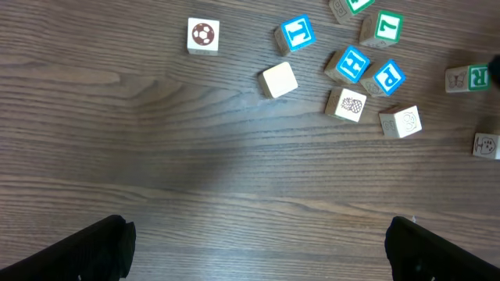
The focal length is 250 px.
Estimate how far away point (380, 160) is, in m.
0.327
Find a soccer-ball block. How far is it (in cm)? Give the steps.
Pixel: (202, 35)
Edge pixels: (186, 35), (218, 37)
Size in the image = √((218 − 186)² + (37 − 35)²) = 32 px
True size ≈ 3.0 cm
Depth = focal length × true size ÷ size in the image = 250 × 3.0 ÷ 32 = 23.4 cm
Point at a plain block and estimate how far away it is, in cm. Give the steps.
Pixel: (279, 80)
Edge pixels: (260, 88), (293, 74)
Size in the image = √((293 − 260)² + (88 − 74)²) = 36 px
True size ≈ 3.8 cm
Depth = focal length × true size ÷ size in the image = 250 × 3.8 ÷ 36 = 26.4 cm
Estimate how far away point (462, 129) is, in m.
0.338
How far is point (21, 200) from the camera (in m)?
0.273
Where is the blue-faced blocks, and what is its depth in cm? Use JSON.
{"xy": [352, 64], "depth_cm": 27.4}
